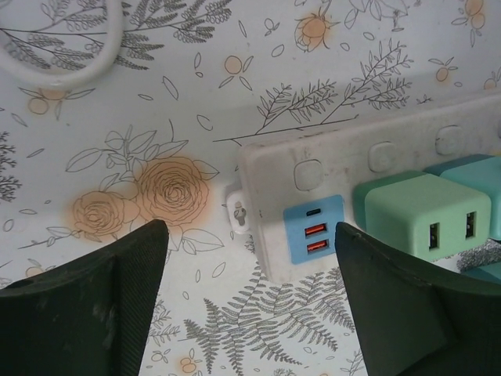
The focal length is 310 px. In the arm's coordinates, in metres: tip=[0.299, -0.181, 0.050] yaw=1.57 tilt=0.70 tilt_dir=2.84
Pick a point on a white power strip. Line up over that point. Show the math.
White power strip: at (287, 172)
Where the gripper would land: (236, 207)
Error right in the picture ≈ 0.020 m
Error up in the picture ≈ 0.025 m
Picture right, in the arm's axes = (cos(yaw), sin(yaw)) = (cos(1.57), sin(1.57)) = (0.001, 1.000)
Picture up, in the arm's axes = (-sin(yaw), cos(yaw)) = (-1.000, 0.001)
Move = error right × picture right + error up × picture up = 0.020 × (0.001, 1.000) + 0.025 × (-1.000, 0.001) = (-0.025, 0.020) m
Goal = tip + move = (0.299, -0.181) + (-0.025, 0.020) = (0.274, -0.161) m
Length of the move = √((-0.025)² + 0.020²) = 0.032 m
Lined up already (within 0.02 m)? 0.032 ≥ 0.02, so no
